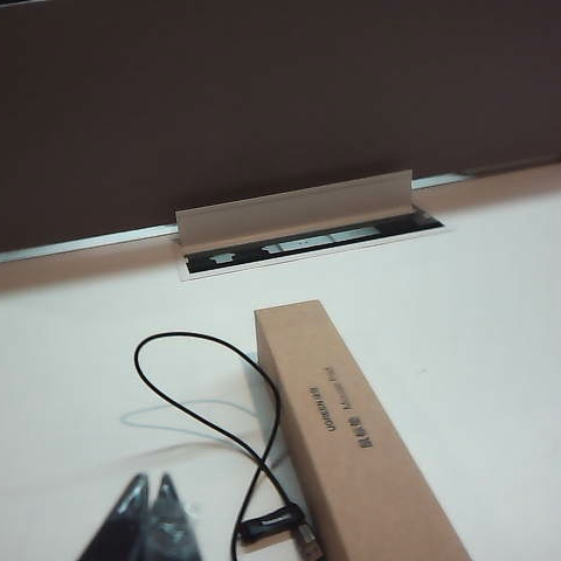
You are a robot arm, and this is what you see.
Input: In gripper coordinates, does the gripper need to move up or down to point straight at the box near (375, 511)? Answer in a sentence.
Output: To aim directly at the box near (375, 511), the end effector must shift, in its own frame, down.
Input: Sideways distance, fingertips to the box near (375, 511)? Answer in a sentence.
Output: The left/right gap between the gripper fingers and the box near (375, 511) measures 10.9cm right.
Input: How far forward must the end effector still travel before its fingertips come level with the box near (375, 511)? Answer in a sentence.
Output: The forward offset of the box near (375, 511) from the gripper's fingertips along the gripper's axis is 14.8cm.
